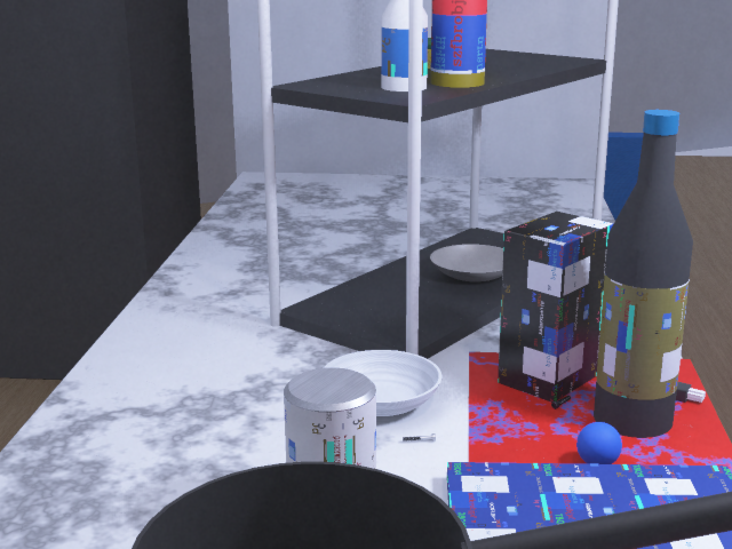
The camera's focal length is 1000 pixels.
Query: Say the depth of the surface at x=136, y=111.
[A] 246.2 cm [B] 137.9 cm [C] 77.2 cm
Result: [A] 246.2 cm
Query: How far is the surface at x=229, y=224 from the bowl at x=394, y=378?
[A] 63.1 cm [B] 39.5 cm
Result: [A] 63.1 cm
Query: What's the range from the camera to the box at x=551, y=303?
[A] 65.8 cm [B] 29.8 cm [C] 97.7 cm [D] 44.3 cm
Result: [C] 97.7 cm
